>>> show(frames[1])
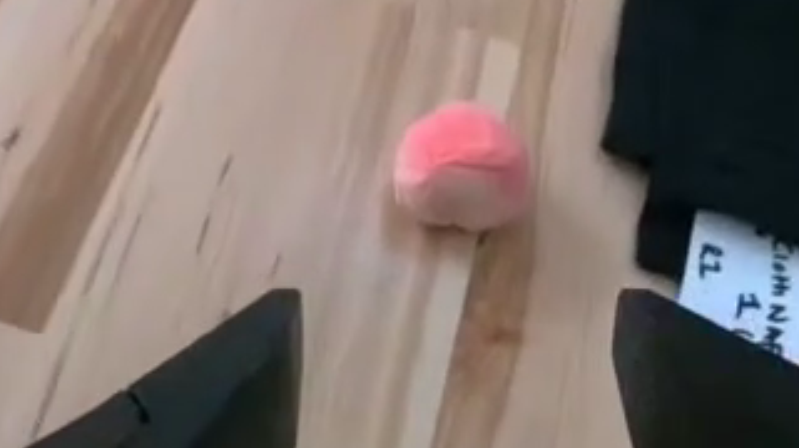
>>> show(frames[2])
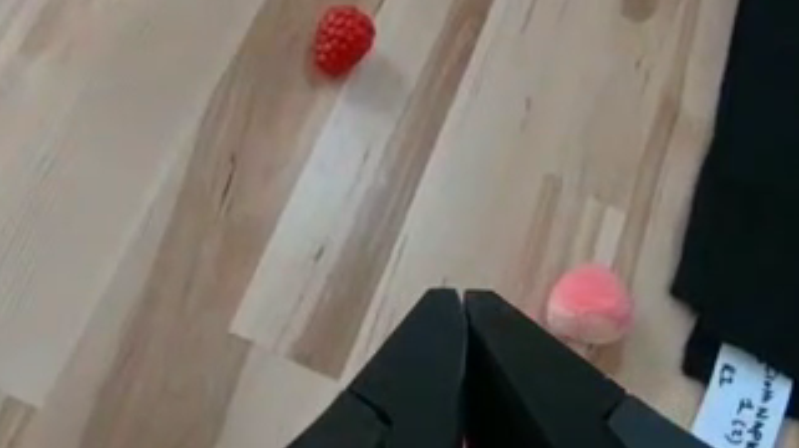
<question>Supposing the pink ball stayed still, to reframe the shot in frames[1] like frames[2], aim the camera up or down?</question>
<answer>up</answer>
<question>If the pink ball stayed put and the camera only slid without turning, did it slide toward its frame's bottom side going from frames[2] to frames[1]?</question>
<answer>yes</answer>
